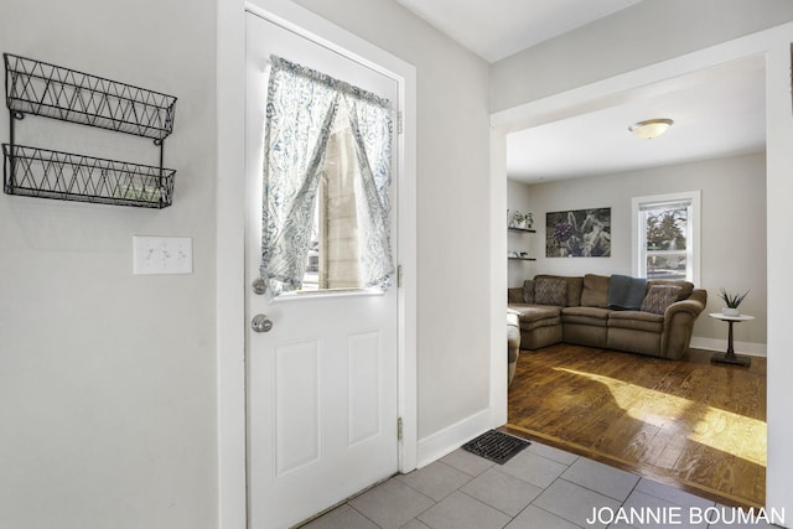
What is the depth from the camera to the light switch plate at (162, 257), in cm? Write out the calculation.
Edges: (132, 255), (192, 255)
Physical span across the view ≈ 19.7 cm
Apparent span = 192 - 132 = 60 px
Focal length ≈ 410 px
Depth = focal length × physical span / apparent span = 410 × 19.7 / 60 = 134.6 cm
